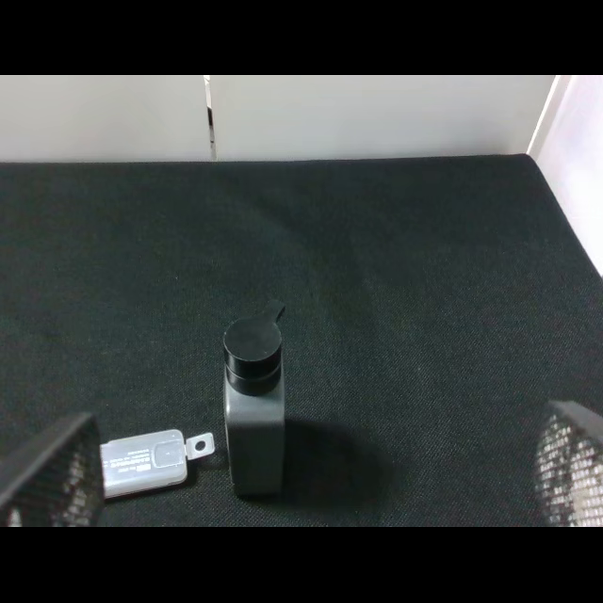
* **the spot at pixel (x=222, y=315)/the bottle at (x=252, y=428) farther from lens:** the spot at pixel (x=222, y=315)
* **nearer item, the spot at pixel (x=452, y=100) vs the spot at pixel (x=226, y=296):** the spot at pixel (x=226, y=296)
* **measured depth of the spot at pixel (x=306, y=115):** 0.626 m
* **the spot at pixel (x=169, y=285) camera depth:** 0.512 m
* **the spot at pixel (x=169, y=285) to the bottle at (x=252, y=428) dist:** 0.234 m
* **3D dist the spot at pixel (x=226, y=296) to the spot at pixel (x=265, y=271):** 0.047 m
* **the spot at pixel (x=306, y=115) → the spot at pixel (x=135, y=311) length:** 0.295 m
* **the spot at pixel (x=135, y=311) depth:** 0.488 m
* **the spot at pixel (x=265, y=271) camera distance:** 0.529 m
